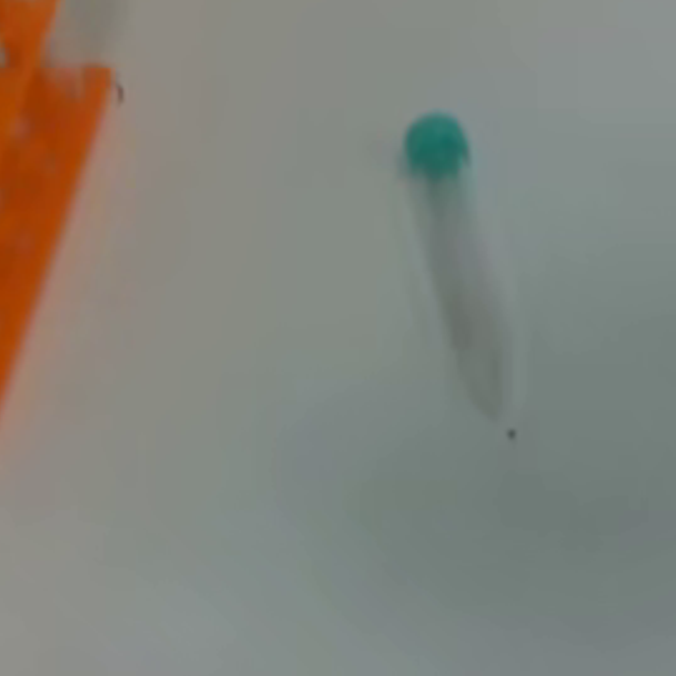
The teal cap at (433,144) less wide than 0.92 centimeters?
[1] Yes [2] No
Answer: [2] No
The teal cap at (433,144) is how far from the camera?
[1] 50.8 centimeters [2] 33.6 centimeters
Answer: [1] 50.8 centimeters
